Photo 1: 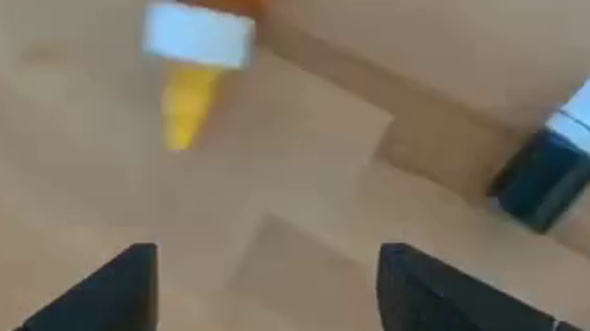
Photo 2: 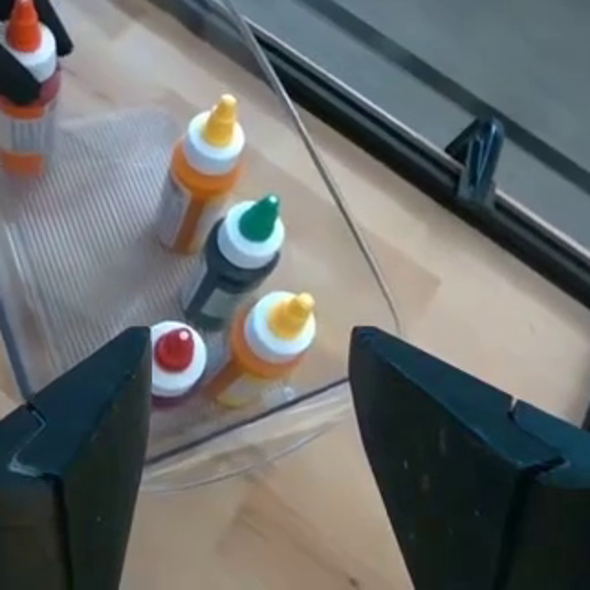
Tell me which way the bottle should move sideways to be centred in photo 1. Left
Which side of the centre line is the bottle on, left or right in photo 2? Left
